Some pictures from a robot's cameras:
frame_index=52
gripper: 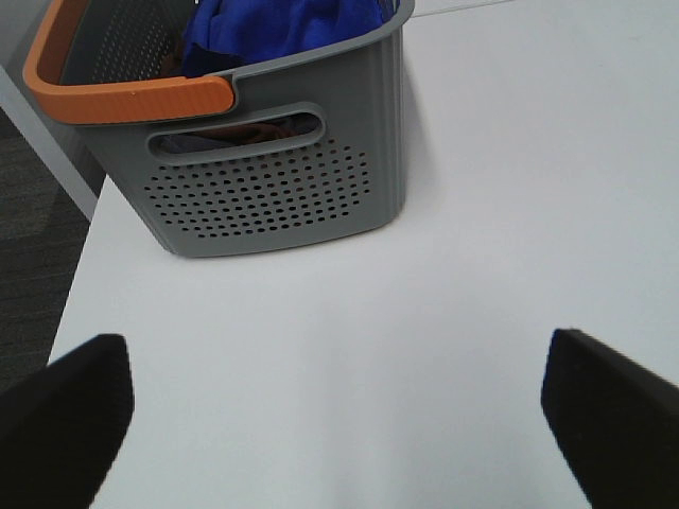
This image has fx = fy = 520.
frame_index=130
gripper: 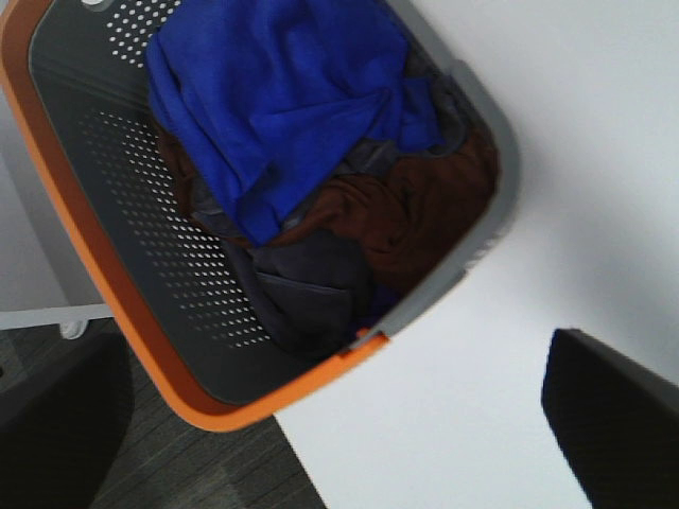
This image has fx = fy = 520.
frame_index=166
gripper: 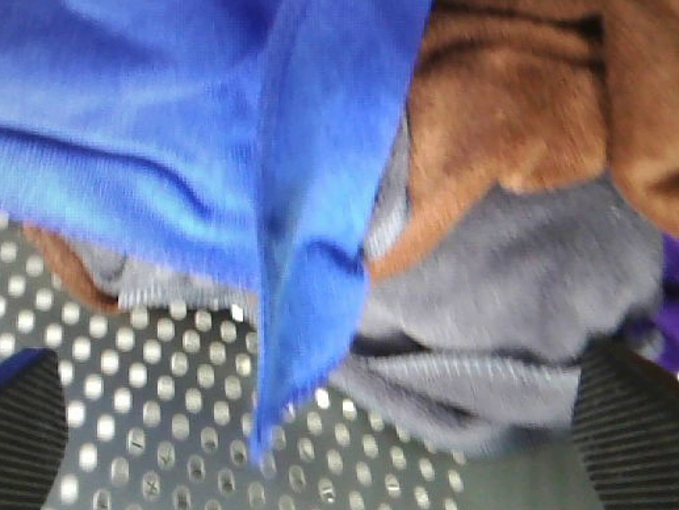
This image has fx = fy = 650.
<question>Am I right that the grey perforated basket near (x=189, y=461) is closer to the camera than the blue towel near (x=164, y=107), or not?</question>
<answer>no</answer>
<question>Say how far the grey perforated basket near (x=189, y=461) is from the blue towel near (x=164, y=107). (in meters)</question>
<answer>0.111</answer>
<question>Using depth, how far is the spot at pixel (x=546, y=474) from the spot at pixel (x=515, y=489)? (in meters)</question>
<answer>0.013</answer>
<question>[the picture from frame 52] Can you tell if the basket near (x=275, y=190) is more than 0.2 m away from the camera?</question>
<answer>yes</answer>
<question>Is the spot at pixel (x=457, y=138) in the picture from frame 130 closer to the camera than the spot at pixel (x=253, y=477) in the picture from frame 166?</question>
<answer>no</answer>
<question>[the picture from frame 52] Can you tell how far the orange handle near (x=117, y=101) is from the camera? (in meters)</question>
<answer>0.319</answer>
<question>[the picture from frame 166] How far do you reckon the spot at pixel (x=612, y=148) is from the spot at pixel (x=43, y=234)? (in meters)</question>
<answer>0.182</answer>
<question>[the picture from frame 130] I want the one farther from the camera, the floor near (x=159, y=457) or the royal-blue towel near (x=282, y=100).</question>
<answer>floor</answer>
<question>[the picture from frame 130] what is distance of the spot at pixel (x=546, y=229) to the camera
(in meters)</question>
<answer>0.425</answer>
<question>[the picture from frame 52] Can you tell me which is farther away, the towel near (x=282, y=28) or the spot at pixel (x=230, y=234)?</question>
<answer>towel near (x=282, y=28)</answer>
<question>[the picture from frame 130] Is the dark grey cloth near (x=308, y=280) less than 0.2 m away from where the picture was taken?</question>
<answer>no</answer>
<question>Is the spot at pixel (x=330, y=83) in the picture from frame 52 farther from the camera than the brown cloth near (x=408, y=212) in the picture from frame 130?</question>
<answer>no</answer>
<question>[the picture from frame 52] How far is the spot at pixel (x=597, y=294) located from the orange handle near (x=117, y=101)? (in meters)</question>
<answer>0.362</answer>
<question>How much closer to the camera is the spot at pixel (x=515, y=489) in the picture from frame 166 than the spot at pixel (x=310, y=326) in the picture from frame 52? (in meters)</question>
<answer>0.187</answer>
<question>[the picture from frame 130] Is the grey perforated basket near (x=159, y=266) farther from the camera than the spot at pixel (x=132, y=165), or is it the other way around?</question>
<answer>spot at pixel (x=132, y=165)</answer>
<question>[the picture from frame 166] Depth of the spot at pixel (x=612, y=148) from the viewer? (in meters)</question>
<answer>0.164</answer>
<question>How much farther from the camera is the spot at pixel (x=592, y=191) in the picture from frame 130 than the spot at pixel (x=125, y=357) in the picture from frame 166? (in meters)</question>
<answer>0.194</answer>
